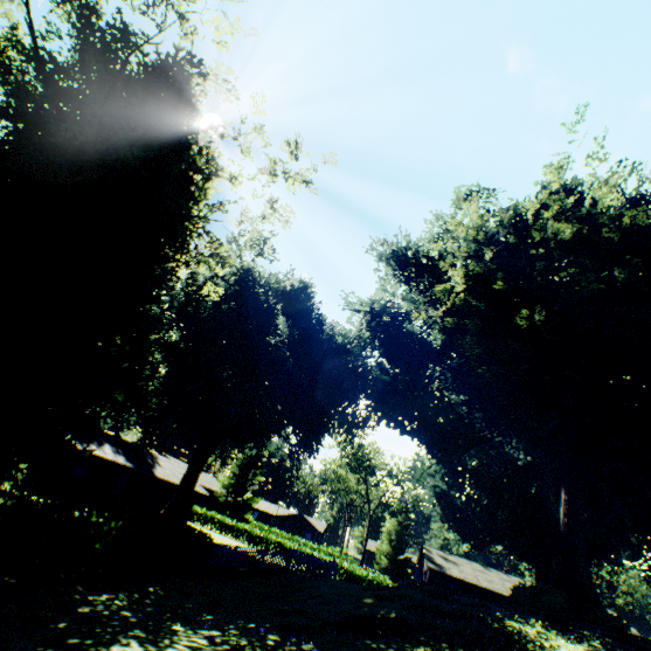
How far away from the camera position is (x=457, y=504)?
35751 millimetres

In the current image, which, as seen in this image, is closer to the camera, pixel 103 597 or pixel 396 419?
pixel 103 597

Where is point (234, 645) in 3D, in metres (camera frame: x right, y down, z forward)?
(-2.24, 7.86, 9.03)

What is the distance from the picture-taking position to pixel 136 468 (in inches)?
1380

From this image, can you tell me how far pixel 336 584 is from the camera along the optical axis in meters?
22.3

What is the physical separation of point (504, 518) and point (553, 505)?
12923mm

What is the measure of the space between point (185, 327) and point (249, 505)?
134 feet

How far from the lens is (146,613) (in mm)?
11124

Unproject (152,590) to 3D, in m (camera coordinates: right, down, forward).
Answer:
(-6.55, 10.07, 13.92)

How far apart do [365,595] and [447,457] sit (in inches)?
504

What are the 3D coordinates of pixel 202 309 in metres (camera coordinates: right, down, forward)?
(-12.05, -1.57, 36.50)

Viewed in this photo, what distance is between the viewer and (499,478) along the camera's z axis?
38.1 m

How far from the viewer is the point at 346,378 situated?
107ft

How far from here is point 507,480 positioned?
36.9 meters

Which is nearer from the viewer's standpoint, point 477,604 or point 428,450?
point 477,604

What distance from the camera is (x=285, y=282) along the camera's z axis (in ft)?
126

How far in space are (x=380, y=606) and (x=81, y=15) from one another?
957 inches

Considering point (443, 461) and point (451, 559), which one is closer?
point (443, 461)

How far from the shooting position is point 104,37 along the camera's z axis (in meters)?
11.2

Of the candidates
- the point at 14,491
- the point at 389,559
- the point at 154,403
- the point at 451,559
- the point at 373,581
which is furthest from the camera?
the point at 389,559

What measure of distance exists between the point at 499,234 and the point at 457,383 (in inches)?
426

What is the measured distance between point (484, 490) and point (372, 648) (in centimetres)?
3407

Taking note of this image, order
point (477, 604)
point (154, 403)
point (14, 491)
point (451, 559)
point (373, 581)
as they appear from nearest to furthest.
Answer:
point (477, 604) < point (14, 491) < point (154, 403) < point (373, 581) < point (451, 559)
